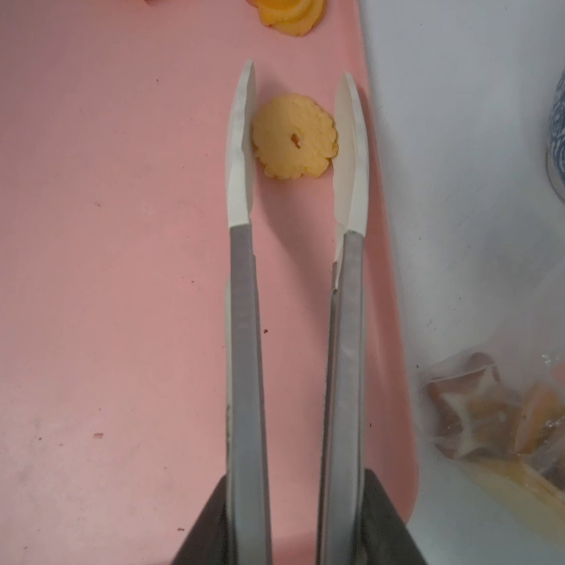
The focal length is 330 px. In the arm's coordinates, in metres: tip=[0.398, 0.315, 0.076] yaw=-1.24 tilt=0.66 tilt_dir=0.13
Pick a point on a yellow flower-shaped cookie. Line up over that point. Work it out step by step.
Yellow flower-shaped cookie: pixel (293, 138)
Going straight down, the gripper lands at: (260, 452)
Error right in the picture ≈ 0.012 m
Error up in the picture ≈ 0.137 m
Picture right, in the arm's axes = (cos(yaw), sin(yaw)) = (cos(-1.24), sin(-1.24)) = (0.325, -0.946)
Picture up, in the arm's axes = (-sin(yaw), cos(yaw)) = (0.946, 0.325)
Move = error right × picture right + error up × picture up = 0.012 × (0.325, -0.946) + 0.137 × (0.946, 0.325) = (0.134, 0.033) m
New position = tip + move = (0.398, 0.315) + (0.134, 0.033) = (0.532, 0.348) m
Length of the move = √(0.134² + 0.033²) = 0.138 m
Already lined up (within 0.02 m)? 0.138 ≥ 0.02, so no
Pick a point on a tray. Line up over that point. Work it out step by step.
Tray: pixel (38, 304)
Going straight down, the gripper lands at: (260, 452)
Error right in the picture ≈ -0.097 m
Error up in the picture ≈ 0.057 m
Picture right, in the arm's axes = (cos(yaw), sin(yaw)) = (cos(-1.24), sin(-1.24)) = (0.325, -0.946)
Picture up, in the arm's axes = (-sin(yaw), cos(yaw)) = (0.946, 0.325)
Move = error right × picture right + error up × picture up = -0.097 × (0.325, -0.946) + 0.057 × (0.946, 0.325) = (0.022, 0.110) m
New position = tip + move = (0.398, 0.315) + (0.022, 0.110) = (0.420, 0.425) m
Length of the move = √(0.022² + 0.110²) = 0.112 m
Already lined up (within 0.02 m)? 0.112 ≥ 0.02, so no
